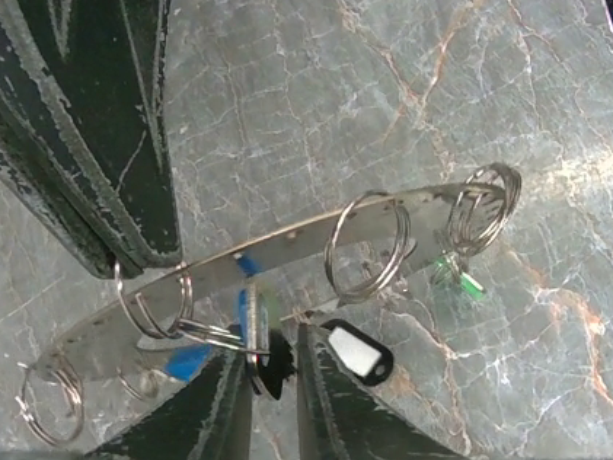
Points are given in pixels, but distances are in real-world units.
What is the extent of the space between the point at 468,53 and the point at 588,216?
0.100 metres

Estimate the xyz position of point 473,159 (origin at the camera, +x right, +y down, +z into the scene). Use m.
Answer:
(0.082, -0.034, 0.315)

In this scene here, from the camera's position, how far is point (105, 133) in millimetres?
97

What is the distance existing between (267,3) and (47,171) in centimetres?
28.9

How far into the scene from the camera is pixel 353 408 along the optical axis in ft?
0.312

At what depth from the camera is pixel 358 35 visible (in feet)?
1.120

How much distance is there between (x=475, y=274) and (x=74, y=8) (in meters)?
0.245

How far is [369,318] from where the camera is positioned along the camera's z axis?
0.313 meters

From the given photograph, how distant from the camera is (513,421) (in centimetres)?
28.9

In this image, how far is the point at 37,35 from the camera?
8.4cm

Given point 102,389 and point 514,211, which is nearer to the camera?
point 514,211

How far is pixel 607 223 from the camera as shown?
0.968ft

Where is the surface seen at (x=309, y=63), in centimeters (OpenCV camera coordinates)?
(0.1, -8.9, 34.5)

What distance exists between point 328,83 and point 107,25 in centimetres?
24.5

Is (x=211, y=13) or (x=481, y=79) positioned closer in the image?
(x=481, y=79)

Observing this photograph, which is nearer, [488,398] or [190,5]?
[488,398]

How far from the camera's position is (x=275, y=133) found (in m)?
0.343
